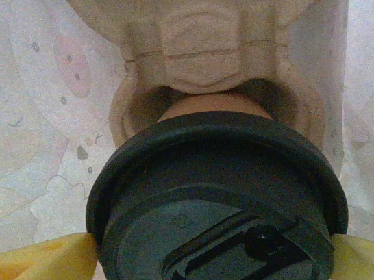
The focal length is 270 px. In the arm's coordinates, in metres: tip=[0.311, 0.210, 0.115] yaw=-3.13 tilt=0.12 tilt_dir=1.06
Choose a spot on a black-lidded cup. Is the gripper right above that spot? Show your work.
Black-lidded cup: pixel (216, 220)
Where the gripper would land: (212, 246)
Offset right in the picture ≈ 0.001 m
Offset up in the picture ≈ 0.021 m
Picture right, in the arm's axes = (cos(yaw), sin(yaw)) = (cos(-3.13), sin(-3.13)) = (-1.000, -0.012)
Picture up, in the arm's axes = (-sin(yaw), cos(yaw)) = (0.012, -1.000)
Move = offset right * picture right + offset up * picture up = 0.001 * (-1.000, -0.012) + 0.021 * (0.012, -1.000) = (-0.001, -0.021) m
Target = tip + move = (0.311, 0.210) + (-0.001, -0.021) = (0.310, 0.189) m
Length of the move = sqrt((-0.001)^2 + (-0.021)^2) = 0.021 m
Lined up (within 0.02 m)? 0.021 >= 0.02, so no
